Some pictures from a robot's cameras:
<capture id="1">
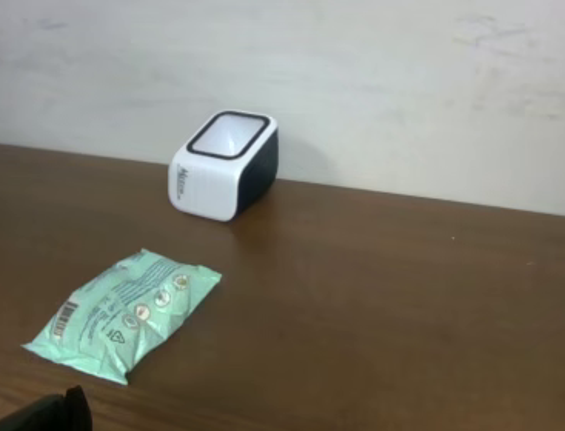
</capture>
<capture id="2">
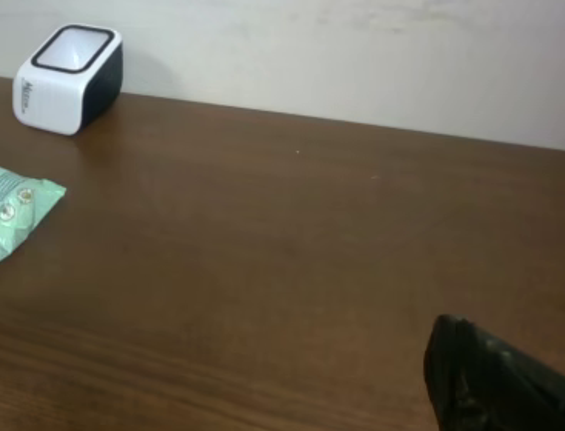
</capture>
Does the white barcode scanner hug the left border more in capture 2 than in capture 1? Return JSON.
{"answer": "yes"}

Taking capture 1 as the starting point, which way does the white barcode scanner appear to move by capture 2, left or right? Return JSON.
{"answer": "left"}

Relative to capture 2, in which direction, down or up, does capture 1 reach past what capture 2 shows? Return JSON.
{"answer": "up"}

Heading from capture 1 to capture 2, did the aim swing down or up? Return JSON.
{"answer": "down"}

